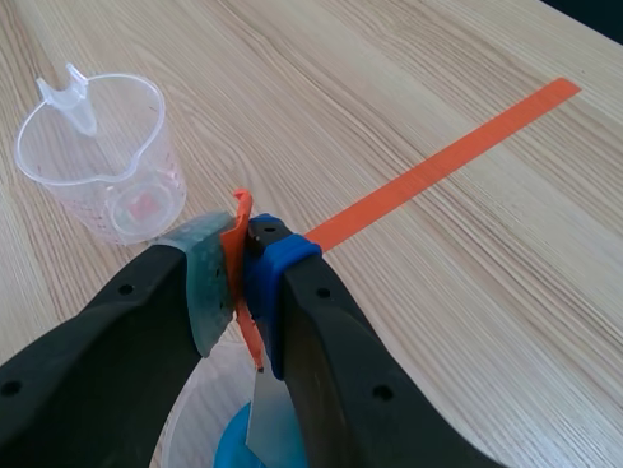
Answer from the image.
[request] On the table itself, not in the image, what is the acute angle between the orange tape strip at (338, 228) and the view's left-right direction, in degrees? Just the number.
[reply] 33
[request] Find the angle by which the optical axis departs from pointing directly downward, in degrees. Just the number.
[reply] 31
